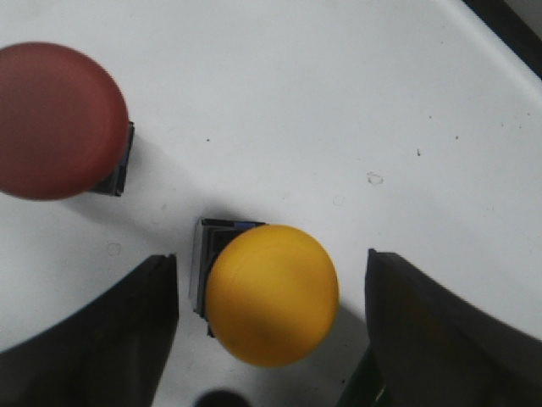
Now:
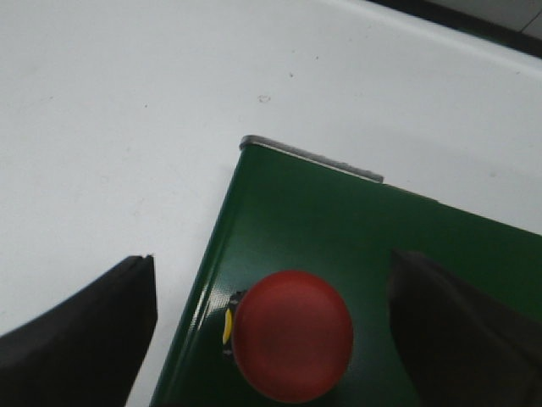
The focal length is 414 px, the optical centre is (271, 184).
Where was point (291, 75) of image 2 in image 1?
[419, 153]
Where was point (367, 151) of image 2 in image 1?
[475, 292]
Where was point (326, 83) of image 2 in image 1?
[456, 180]
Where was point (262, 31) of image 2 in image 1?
[401, 72]
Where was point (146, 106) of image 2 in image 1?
[211, 140]
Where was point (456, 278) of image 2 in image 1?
on the gripper
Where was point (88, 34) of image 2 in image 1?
out of view
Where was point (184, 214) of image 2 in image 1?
hidden
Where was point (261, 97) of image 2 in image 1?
[371, 175]
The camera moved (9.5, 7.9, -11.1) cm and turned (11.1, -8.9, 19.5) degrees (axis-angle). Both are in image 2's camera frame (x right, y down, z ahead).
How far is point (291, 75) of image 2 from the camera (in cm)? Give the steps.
Same point in image 1: (419, 153)
Lens distortion: small
With the camera's turn undone = (419, 153) rotated by (-11.1, 8.9, -19.5) degrees = (487, 171)
Shift in x = 487 - 291 = 196 px
Pixels from centre = 487 - 271 = 216 px
Depth = (focal length × move right - pixels from centre × move ahead) / shift = (414 × 9.5 - 216 × (-11.1)) / 196 = (3933 - (-2397.6)) / 196 = 6330.6 / 196 = 32.3 cm
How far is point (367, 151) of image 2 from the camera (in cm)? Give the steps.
Same point in image 1: (475, 292)
Lens distortion: small
With the camera's turn undone = (475, 292) rotated by (-11.1, 8.9, -19.5) degrees = (622, 297)
Shift in x = 622 - 367 = 255 px
Pixels from centre = 622 - 271 = 351 px
Depth = (focal length × move right - pixels from centre × move ahead) / shift = (414 × 9.5 - 351 × (-11.1)) / 255 = (3933 - (-3896.1)) / 255 = 7829.1 / 255 = 30.7 cm
